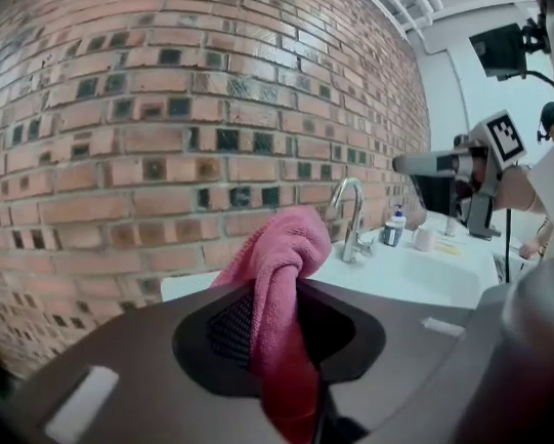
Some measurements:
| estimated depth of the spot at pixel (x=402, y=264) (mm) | 473 |
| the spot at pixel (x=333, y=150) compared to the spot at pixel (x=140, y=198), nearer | spot at pixel (x=140, y=198) |
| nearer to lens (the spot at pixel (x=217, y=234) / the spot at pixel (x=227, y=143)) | spot at pixel (x=227, y=143) |
